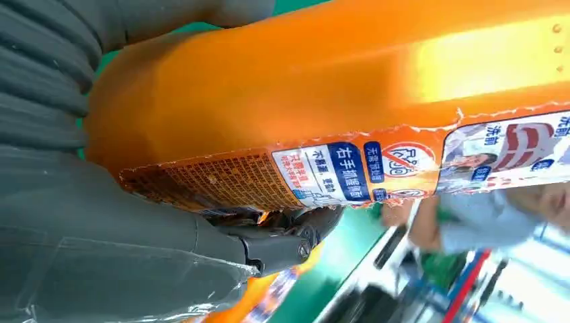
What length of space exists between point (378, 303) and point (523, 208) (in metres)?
0.494

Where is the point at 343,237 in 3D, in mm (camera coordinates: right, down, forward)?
(132, 170, 665)

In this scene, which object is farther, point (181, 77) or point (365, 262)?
point (365, 262)

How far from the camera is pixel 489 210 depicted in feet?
2.845

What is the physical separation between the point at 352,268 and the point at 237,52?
2.518 ft

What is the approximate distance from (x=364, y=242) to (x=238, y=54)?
29.12 inches

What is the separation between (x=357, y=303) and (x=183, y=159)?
77.4cm

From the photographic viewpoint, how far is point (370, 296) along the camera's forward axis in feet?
2.826

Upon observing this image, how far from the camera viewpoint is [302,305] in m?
0.657

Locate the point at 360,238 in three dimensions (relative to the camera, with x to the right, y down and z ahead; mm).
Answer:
(189, 189, 731)

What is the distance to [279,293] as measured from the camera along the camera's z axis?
42.9cm

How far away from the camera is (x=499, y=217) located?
0.849 meters

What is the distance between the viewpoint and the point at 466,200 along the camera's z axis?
35.53 inches

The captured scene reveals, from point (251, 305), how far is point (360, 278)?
0.530 m

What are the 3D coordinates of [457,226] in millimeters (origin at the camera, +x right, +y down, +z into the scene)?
(529, 194, 889)

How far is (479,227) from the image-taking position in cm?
86.4

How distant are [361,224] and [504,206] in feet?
1.601

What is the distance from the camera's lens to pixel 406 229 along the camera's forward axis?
0.954 m

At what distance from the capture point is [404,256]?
41.92 inches
